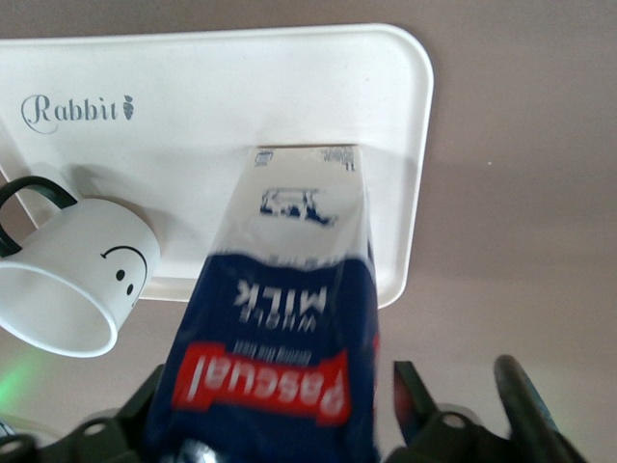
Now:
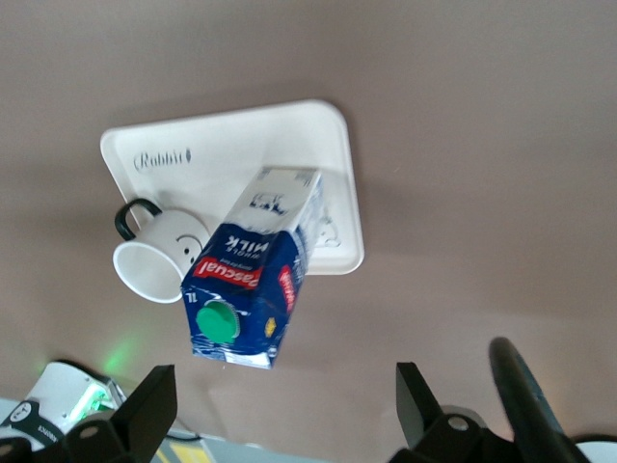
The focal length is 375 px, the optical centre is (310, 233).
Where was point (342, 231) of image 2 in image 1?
[378, 245]
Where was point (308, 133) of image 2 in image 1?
[356, 85]
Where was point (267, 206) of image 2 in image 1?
[295, 212]
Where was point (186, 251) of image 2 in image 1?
[120, 275]
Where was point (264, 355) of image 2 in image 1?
out of view
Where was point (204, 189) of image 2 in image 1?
[155, 169]
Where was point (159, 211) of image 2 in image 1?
[71, 201]
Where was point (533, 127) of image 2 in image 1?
out of view
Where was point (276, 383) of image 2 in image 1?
hidden
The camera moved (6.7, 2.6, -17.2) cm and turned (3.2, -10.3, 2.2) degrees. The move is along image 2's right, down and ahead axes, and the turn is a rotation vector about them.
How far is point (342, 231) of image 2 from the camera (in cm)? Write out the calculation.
Match in image 1: (378, 245)
Lens distortion: small
Corrected for the turn = (378, 245) rotated by (-3.2, 10.3, -2.2) degrees = (452, 263)
Shift in x = 452 − 342 = 110 px
Pixels from centre = 452 − 310 = 142 px
Depth = (focal length × move right − pixels from centre × move ahead) ÷ shift = (375 × 6.7 − 142 × (-17.2)) ÷ 110 = (2512.5 − (-2442.4)) ÷ 110 = 4954.9 ÷ 110 = 45.0 cm
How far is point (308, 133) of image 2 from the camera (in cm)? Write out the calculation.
Match in image 1: (356, 85)
Lens distortion: small
Corrected for the turn = (356, 85) rotated by (-3.2, 10.3, -2.2) degrees = (419, 101)
Shift in x = 419 − 308 = 111 px
Pixels from centre = 419 − 310 = 109 px
Depth = (focal length × move right − pixels from centre × move ahead) ÷ shift = (375 × 6.7 − 109 × (-17.2)) ÷ 111 = (2512.5 − (-1874.8)) ÷ 111 = 4387.3 ÷ 111 = 39.5 cm
